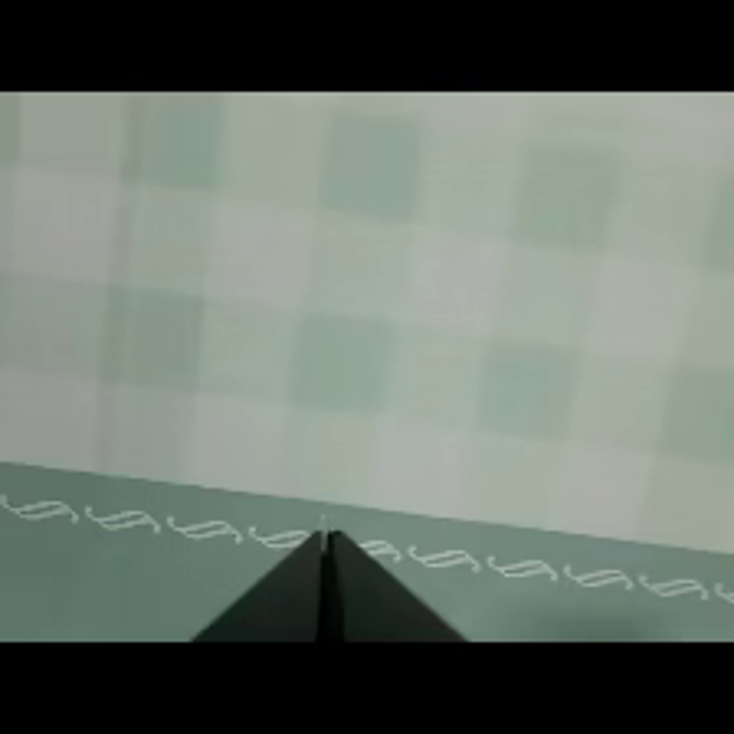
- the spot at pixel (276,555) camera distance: 33.7 cm
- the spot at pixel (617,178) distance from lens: 31.9 cm
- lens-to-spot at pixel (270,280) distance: 31.8 cm
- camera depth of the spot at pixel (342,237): 31.7 cm
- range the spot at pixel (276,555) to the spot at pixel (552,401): 14.1 cm
